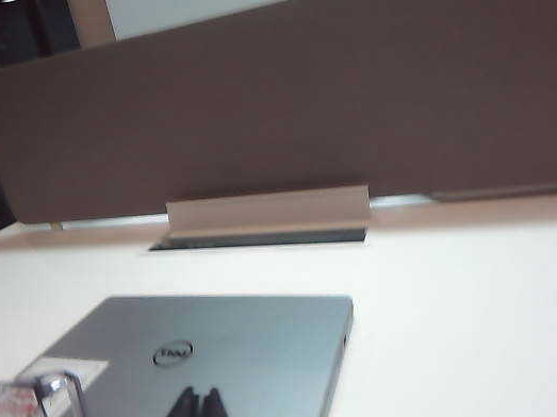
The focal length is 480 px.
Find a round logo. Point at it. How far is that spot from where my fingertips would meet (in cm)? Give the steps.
Where the fingertips would meet: at (202, 408), depth ≈ 9.6 cm
Round logo: at (173, 354), depth ≈ 48.1 cm
Forward = object depth − fingertip depth = 48.1 − 9.6 = 38.5 cm
Right of the fingertips ≈ -6.5 cm
Down from the fingertips ≈ 9.7 cm
Straight-line distance = √(forward² + right² + down²) = √(38.5² + (-6.5)² + 9.7²) = 40.2 cm
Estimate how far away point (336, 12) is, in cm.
69.3
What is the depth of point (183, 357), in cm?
47.1
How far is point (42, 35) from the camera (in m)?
3.517
